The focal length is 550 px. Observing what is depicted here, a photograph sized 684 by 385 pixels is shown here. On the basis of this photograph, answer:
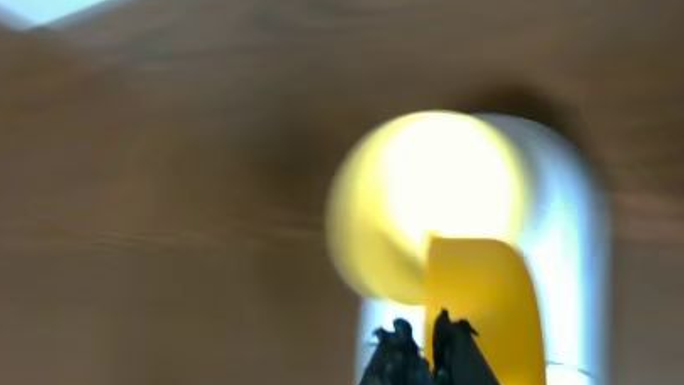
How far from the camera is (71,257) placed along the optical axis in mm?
712

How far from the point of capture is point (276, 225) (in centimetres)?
51.3

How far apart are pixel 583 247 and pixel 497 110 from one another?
136 mm

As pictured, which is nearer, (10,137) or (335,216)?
(335,216)

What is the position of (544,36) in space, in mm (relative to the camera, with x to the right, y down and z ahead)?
(152, -117, 392)

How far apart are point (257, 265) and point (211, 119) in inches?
7.48

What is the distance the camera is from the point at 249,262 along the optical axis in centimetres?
52.2

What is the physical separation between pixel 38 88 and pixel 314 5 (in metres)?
0.55

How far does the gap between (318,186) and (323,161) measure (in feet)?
0.08

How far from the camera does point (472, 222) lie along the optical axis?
1.111 feet

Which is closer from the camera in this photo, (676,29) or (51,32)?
(676,29)

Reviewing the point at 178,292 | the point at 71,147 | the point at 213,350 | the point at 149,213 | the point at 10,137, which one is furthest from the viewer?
the point at 10,137

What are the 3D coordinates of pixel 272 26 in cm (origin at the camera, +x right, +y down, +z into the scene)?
(-7.2, -17.8, 59.5)

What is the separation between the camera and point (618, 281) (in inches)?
12.53

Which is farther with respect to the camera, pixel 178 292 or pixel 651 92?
pixel 178 292

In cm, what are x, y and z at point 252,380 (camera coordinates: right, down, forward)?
(-7.4, 16.0, 48.2)

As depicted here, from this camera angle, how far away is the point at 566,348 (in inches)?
12.14

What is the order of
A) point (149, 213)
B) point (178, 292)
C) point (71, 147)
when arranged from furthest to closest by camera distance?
point (71, 147), point (149, 213), point (178, 292)

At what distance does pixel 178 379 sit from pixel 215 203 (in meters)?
0.17

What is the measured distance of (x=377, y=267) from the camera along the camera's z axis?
1.105 feet

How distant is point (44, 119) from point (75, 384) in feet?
1.38

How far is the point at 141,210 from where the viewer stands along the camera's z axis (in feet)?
2.13

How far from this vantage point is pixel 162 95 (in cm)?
68.8
